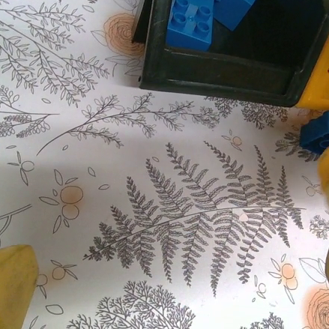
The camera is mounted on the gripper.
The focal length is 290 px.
Q: From this vantage point, how far off is the black bin @ [233, 74] (inches)? Round it. Format: JSON
A: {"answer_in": 8}
Q: Tell me whether the black bin @ [233, 74] is left or right of the end effector. Format: JSON
A: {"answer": "right"}
Q: Please tell me if, in the camera image, the end effector must shift up or down to be aimed at the black bin @ [233, 74]. Format: JSON
A: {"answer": "up"}
